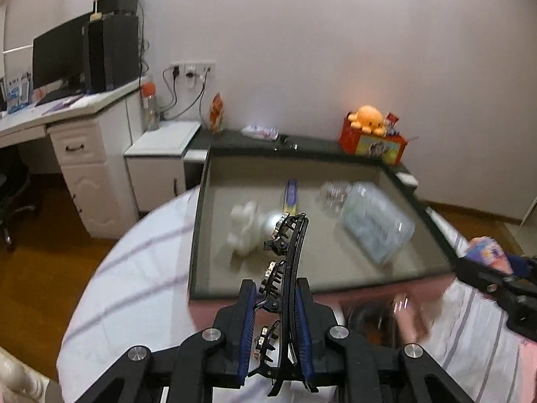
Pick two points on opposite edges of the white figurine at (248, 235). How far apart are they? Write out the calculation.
Actual size ≈ 5.3 cm
Edge pixels: (241, 256), (259, 207)
Apparent size = √((259 − 241)² + (256 − 207)²) = 52 px
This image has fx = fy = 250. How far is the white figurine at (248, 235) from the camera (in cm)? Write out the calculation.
Distance from the camera = focal length × actual size ÷ apparent size = 250 × 5.3 ÷ 52 = 25.5 cm
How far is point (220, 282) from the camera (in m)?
0.232
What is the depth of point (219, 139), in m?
1.180
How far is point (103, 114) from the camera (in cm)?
73.3
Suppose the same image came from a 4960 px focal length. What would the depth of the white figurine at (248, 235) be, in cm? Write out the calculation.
Distance from the camera = focal length × actual size ÷ apparent size = 4960 × 5.3 ÷ 52 = 505.5 cm
